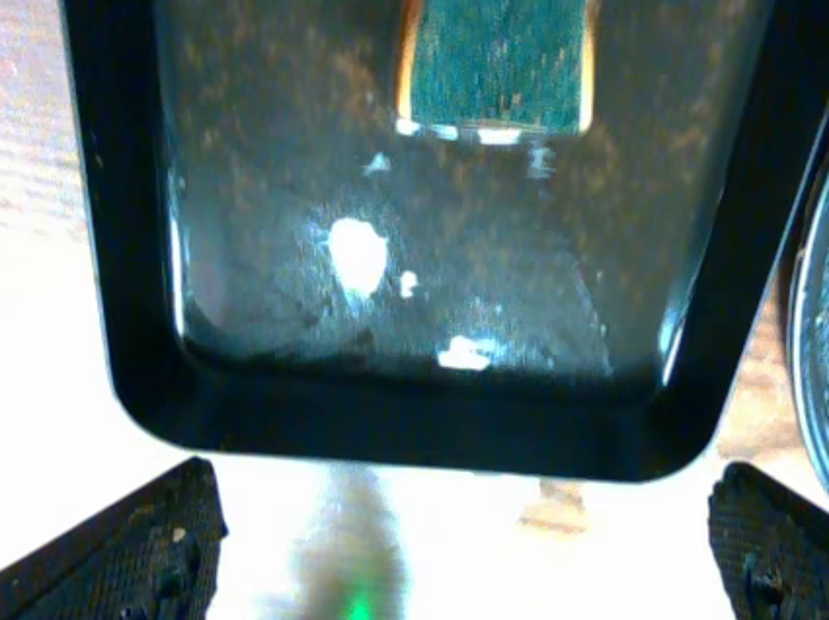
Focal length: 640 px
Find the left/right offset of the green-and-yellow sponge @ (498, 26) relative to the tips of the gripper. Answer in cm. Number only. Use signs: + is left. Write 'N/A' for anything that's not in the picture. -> -0.8
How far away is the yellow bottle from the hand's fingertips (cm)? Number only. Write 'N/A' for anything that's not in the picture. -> N/A
